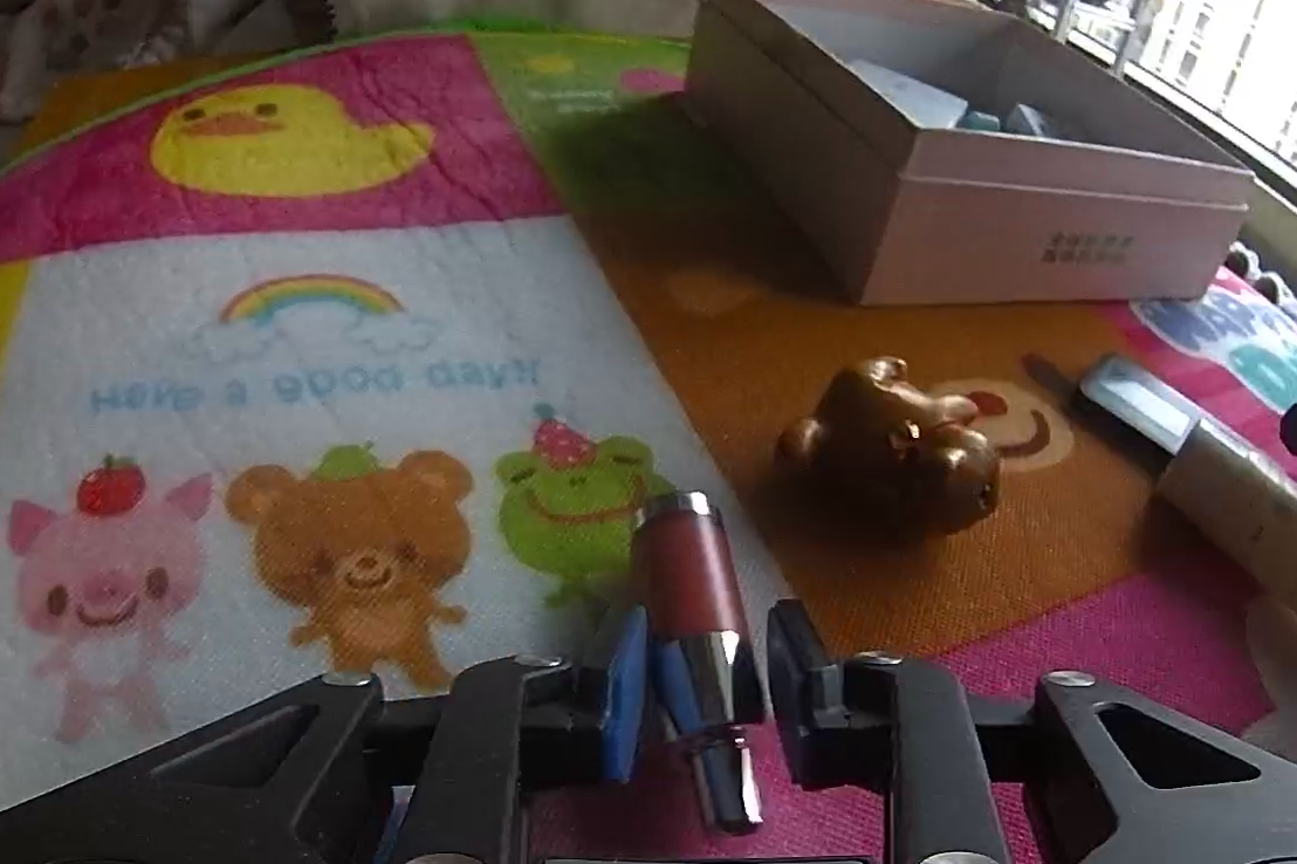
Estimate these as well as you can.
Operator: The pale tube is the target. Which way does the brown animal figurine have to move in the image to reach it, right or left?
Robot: Right
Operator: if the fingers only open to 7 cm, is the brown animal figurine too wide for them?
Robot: No
